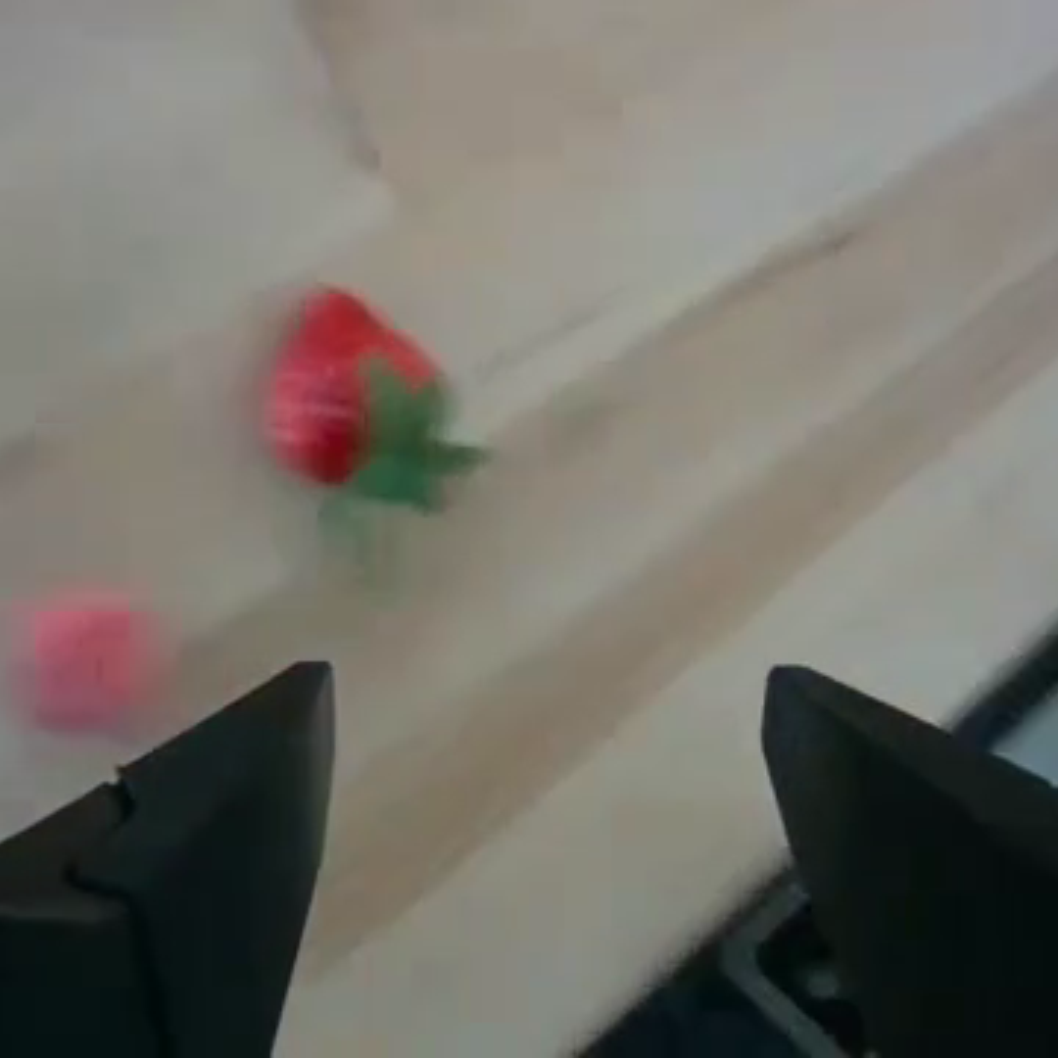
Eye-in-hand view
**Which half of the frame is the better place to drop a tool that must not touch the small pink fruit at pixel (83, 659), left or right?**
right

**Would sliding the small pink fruit at pixel (83, 659) rightward in the image start closing the horizontal gap to the red strawberry at pixel (351, 398)?**
yes

**Sweeping your gaze up the frame from its lower edge, which would you notice first, the small pink fruit at pixel (83, 659) or the red strawberry at pixel (351, 398)?**
the small pink fruit

**To blur out the red strawberry at pixel (351, 398) for privacy, which half of the image should I blur, right or left?**
left

